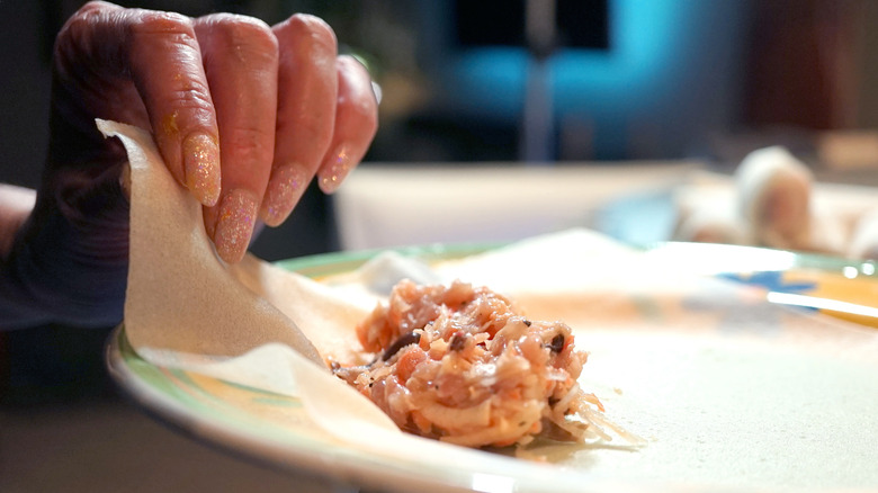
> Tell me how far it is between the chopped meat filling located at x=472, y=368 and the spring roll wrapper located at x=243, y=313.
0.069 metres
